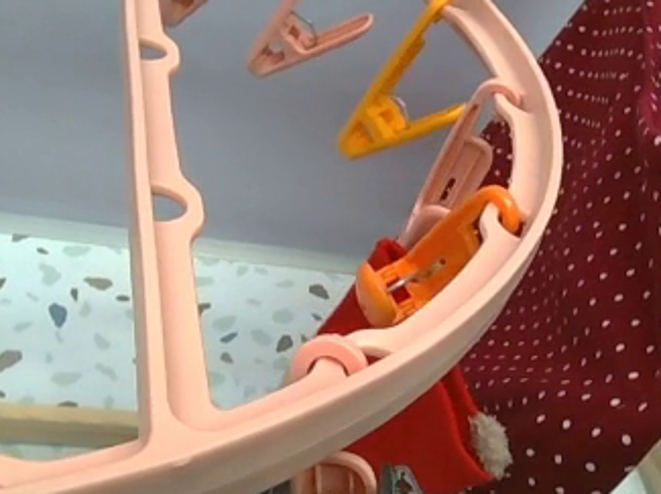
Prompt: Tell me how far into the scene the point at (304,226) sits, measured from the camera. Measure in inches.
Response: It's roughly 28.2 in from the lens.

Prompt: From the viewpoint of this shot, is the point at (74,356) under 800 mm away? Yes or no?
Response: yes

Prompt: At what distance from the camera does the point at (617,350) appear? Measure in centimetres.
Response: 26.4 cm from the camera.

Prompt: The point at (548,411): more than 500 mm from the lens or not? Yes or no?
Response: no

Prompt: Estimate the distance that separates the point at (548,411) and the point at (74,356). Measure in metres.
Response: About 0.415 m apart.

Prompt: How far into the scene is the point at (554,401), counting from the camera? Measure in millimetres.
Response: 269 mm.

